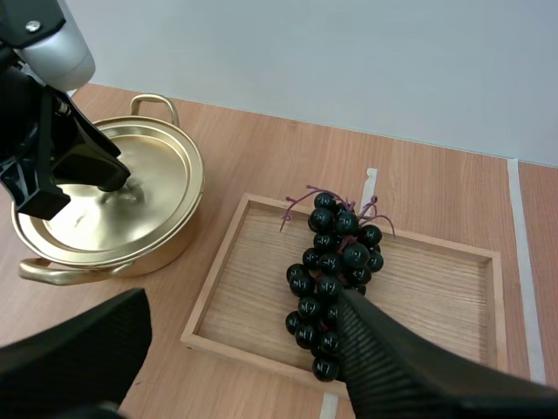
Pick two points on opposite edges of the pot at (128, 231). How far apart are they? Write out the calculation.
Real size ≈ 17.6 cm
Opposite edges: (44, 282), (189, 137)
Size in the image = √((189 − 44)² + (282 − 137)²) = 205 px
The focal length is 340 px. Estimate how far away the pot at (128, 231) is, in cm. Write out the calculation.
Distance = focal length × real size / size in the image = 340 × 17.6 / 205 = 29.2 cm
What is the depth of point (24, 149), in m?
0.20
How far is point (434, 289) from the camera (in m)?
0.32
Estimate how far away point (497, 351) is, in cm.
27.3
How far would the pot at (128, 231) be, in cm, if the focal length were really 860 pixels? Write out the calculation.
Distance = focal length × real size / size in the image = 860 × 17.6 / 205 = 73.8 cm
